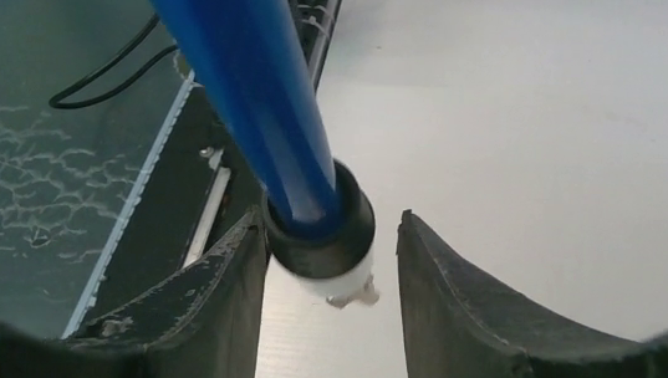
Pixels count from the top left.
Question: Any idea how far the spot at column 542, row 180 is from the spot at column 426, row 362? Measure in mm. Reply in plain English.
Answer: Taking depth into account, the spot at column 542, row 180 and the spot at column 426, row 362 are 338 millimeters apart.

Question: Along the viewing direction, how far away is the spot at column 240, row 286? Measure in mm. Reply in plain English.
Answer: In camera coordinates, the spot at column 240, row 286 has a depth of 101 millimeters.

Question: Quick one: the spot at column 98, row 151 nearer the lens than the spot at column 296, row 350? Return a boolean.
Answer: False

